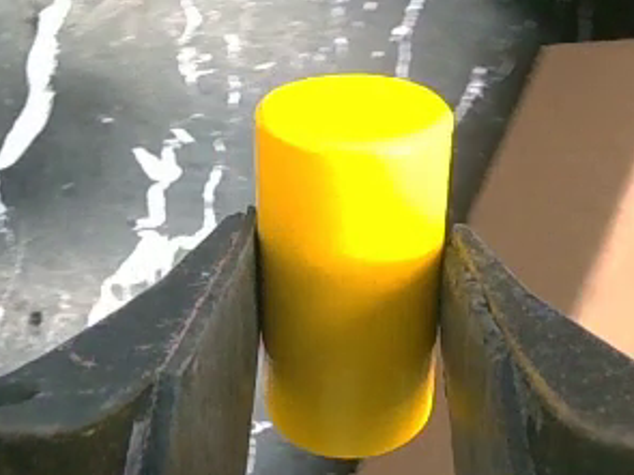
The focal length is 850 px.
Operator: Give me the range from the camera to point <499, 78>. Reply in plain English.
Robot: About 276 millimeters from the camera.
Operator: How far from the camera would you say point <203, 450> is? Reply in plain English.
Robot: Maybe 96 millimeters.
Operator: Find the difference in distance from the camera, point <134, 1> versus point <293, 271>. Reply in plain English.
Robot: by 92 millimeters
